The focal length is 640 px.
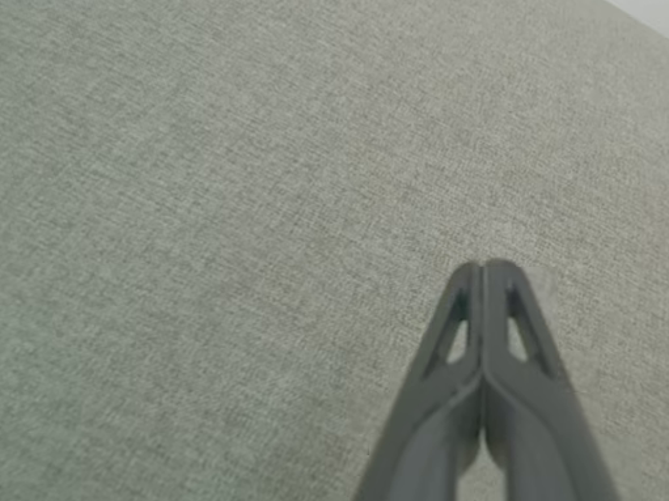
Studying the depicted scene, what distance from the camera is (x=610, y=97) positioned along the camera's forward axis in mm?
292

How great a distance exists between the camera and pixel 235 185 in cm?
20.1

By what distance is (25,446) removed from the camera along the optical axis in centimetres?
15.2

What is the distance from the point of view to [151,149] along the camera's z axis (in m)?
0.201

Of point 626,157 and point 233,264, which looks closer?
point 233,264

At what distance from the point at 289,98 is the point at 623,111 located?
16.5cm

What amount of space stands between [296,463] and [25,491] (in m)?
0.056

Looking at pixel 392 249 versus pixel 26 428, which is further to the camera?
pixel 392 249

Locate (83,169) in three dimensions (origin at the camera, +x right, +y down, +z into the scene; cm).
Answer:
(-6.7, -2.2, 19.3)

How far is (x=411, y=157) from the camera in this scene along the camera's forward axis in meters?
0.224

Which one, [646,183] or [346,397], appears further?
[646,183]

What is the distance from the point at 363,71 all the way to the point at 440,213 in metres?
0.071

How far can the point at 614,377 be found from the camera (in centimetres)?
18.8

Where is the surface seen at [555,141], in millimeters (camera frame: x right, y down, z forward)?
(91, -45, 252)

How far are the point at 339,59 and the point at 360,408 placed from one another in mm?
140

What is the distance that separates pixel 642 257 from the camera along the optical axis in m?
0.222

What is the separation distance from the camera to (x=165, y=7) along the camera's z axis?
0.798 feet

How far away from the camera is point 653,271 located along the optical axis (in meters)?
0.219

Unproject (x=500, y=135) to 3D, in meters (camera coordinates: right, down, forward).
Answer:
(0.065, -0.046, 0.244)

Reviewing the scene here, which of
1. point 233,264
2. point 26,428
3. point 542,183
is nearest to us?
point 26,428

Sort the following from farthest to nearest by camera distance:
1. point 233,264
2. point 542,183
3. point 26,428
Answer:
point 542,183 > point 233,264 > point 26,428
